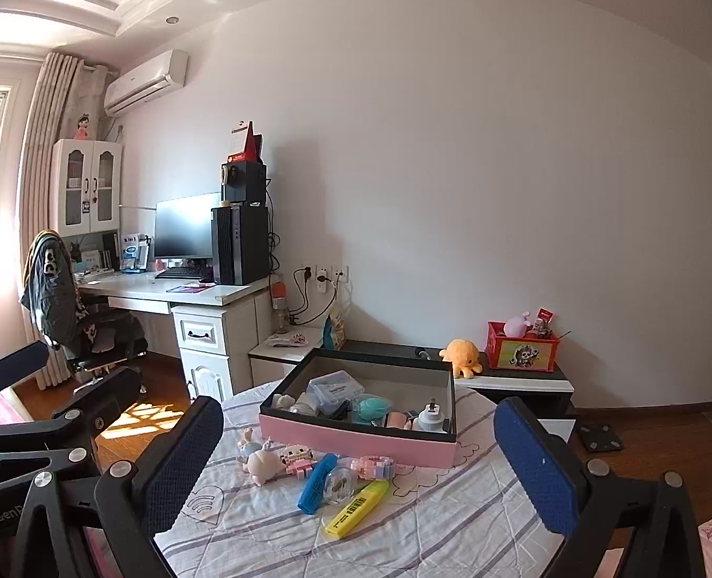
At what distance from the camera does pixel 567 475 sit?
0.199 ft

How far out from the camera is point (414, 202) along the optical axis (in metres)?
1.508

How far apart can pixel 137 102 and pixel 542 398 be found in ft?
10.296

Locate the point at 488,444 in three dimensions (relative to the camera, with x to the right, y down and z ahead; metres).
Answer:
(0.201, 0.231, 0.419)

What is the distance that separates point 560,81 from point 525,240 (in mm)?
939

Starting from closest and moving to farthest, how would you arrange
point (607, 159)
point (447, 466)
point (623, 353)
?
point (447, 466) → point (607, 159) → point (623, 353)

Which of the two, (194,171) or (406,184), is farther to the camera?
(194,171)

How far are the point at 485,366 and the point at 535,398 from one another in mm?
280

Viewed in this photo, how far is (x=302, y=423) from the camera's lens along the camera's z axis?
41.6 cm

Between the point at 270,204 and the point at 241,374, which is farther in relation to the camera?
the point at 270,204

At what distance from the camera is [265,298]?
1553mm

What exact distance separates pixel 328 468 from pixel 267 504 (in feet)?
0.305

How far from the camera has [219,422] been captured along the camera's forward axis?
0.098 m

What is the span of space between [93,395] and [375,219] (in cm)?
153.2

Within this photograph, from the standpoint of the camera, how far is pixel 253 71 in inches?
61.60

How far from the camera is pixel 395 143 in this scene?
4.852ft

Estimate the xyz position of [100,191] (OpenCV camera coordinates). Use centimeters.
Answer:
(-187.9, -75.5, 177.0)

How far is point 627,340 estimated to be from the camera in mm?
1330

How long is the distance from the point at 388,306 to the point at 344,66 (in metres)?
1.325

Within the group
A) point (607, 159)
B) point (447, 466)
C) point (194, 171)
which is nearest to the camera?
point (447, 466)

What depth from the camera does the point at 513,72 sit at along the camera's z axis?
1.260 m

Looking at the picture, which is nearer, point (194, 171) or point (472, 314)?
point (472, 314)

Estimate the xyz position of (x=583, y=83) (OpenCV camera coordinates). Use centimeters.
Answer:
(122.3, -114.2, 115.9)
